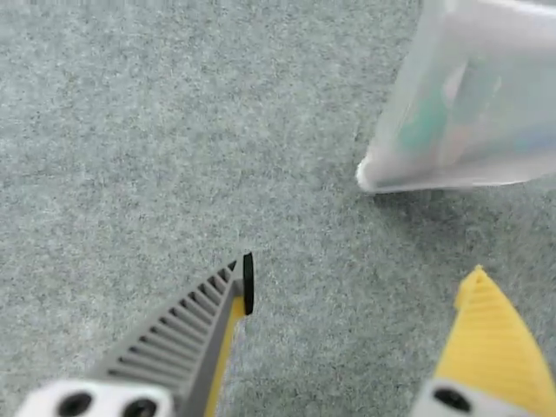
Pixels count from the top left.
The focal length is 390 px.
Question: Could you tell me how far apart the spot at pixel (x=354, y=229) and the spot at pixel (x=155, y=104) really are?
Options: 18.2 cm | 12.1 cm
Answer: 18.2 cm

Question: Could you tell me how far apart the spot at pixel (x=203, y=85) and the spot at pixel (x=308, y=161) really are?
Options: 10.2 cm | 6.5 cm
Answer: 10.2 cm

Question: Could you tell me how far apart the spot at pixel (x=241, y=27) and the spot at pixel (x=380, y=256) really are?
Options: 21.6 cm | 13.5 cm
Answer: 21.6 cm

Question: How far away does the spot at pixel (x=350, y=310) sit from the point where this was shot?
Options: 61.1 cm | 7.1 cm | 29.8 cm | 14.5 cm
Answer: 29.8 cm

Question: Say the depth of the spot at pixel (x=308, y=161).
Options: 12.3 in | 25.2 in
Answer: 12.3 in

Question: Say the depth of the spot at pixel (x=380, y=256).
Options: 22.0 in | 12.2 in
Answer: 12.2 in

